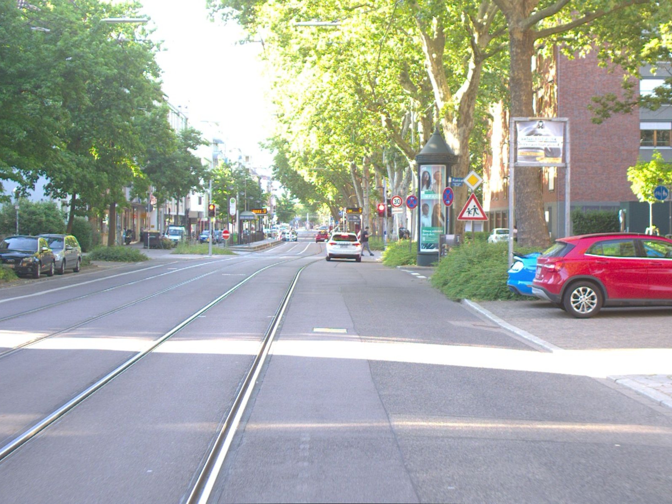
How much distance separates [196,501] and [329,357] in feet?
28.9

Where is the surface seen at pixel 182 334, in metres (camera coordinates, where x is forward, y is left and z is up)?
(20.19, 2.15, -1.16)

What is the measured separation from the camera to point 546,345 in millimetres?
20996

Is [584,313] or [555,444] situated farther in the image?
[584,313]

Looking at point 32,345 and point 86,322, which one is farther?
point 86,322

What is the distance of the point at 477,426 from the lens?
11307 mm

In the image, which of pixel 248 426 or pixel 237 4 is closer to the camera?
pixel 248 426

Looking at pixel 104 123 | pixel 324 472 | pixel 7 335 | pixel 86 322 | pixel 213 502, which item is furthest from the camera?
pixel 104 123

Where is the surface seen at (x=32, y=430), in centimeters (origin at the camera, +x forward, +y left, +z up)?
(1078, 227, -133)

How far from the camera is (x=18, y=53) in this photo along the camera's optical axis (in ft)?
145

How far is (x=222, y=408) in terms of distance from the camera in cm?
1217

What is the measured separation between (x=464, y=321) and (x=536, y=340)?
3566mm

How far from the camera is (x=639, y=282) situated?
1011 inches

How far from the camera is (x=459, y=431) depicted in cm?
1096

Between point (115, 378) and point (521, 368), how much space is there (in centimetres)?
482

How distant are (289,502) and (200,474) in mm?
987

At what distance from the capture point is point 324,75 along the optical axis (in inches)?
2512

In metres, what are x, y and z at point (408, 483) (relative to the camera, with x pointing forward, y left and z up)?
(8.64, -0.44, -1.38)

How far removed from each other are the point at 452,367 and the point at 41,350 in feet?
16.9

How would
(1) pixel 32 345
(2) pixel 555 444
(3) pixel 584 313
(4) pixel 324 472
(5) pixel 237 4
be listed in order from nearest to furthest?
1. (4) pixel 324 472
2. (2) pixel 555 444
3. (1) pixel 32 345
4. (3) pixel 584 313
5. (5) pixel 237 4

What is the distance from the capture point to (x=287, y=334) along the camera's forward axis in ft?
66.7

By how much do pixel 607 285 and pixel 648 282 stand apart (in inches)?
28.6

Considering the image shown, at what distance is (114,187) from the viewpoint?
61.4 metres
